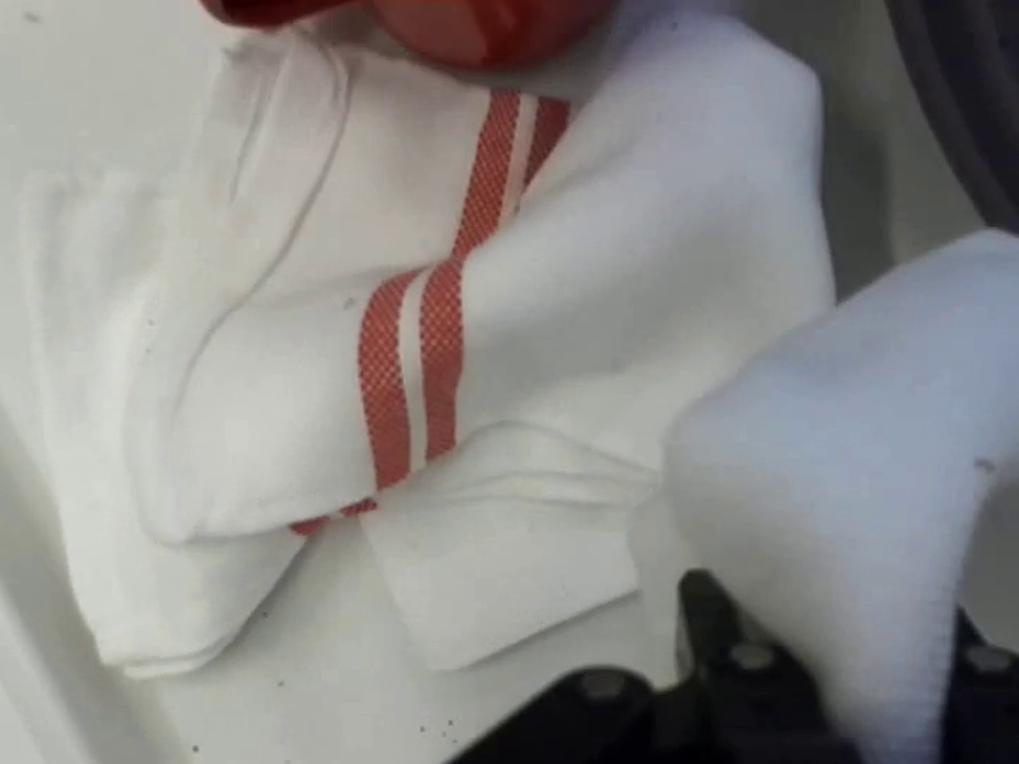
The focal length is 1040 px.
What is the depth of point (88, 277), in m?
0.278
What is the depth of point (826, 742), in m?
0.103
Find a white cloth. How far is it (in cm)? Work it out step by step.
Location: (923, 397)
Opposite edges: (681, 419), (970, 540)
Apparent size = √((970 - 681)² + (540 - 419)²) = 313 px
Actual size ≈ 4.1 cm
Distance from the camera = focal length × actual size / apparent size = 1040 × 4.1 / 313 = 13.6 cm
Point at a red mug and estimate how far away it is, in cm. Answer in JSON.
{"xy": [488, 40], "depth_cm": 25.0}
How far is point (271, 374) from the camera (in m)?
0.241
